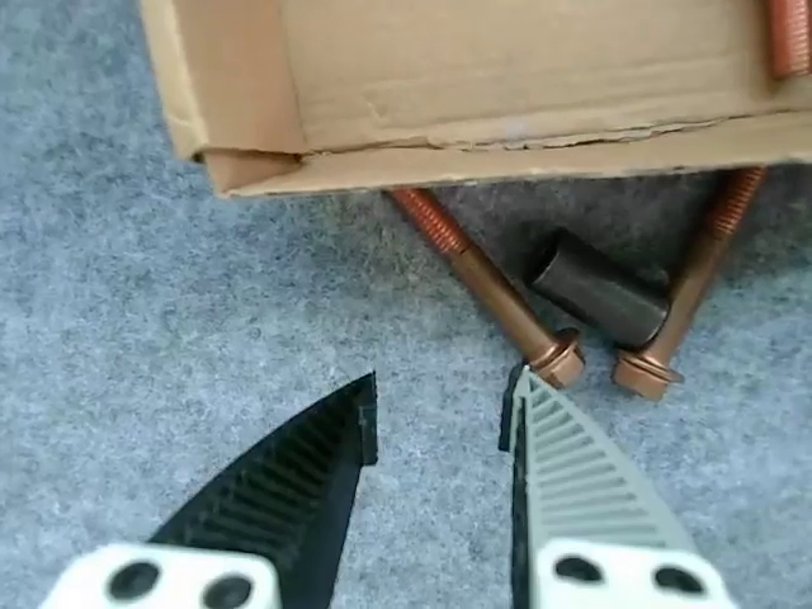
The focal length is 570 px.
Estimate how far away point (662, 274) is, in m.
0.150
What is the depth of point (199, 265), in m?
0.153
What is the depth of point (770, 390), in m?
0.162
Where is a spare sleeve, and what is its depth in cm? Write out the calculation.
Location: (599, 289)
Edge pixels: (533, 253), (659, 328)
Span in pixels = √((659 - 533)² + (328 - 253)²) = 147 px
Physical span ≈ 3.6 cm
Distance = focal length × physical span / span in pixels = 570 × 3.6 / 147 = 14.0 cm
